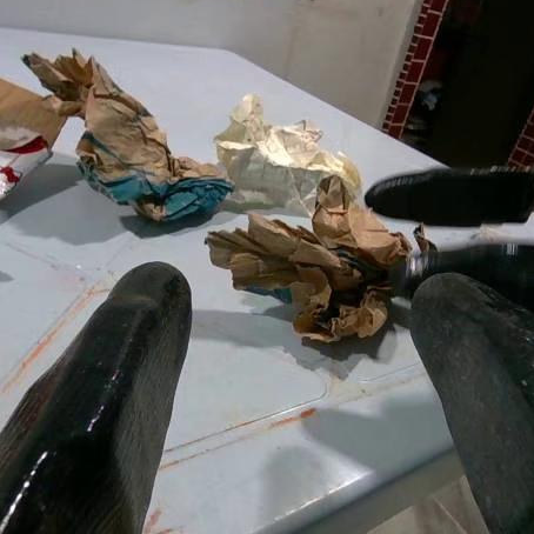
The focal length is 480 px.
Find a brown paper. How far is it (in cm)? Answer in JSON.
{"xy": [332, 266], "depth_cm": 20.0}
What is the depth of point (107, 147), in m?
0.244
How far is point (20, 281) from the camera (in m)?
0.205
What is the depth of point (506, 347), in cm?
7.0
